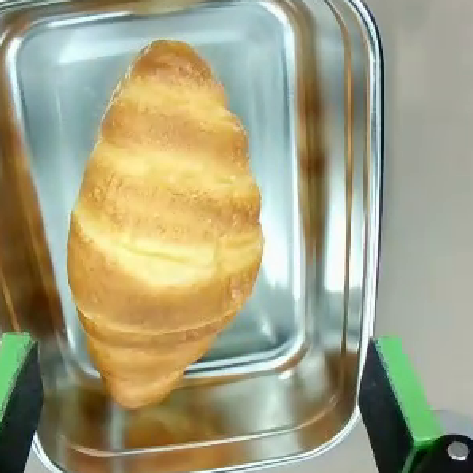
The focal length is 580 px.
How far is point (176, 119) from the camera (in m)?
0.17
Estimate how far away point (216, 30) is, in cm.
19.9
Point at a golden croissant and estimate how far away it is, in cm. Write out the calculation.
Location: (162, 215)
Edges: (69, 225), (259, 225)
Span in pixels = 259 - 69 = 190 px
Actual span ≈ 6.3 cm
Depth = focal length × actual span / span in pixels = 580 × 6.3 / 190 = 19.2 cm
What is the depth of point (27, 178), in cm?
20.7
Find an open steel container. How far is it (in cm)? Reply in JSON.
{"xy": [335, 32], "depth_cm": 16.6}
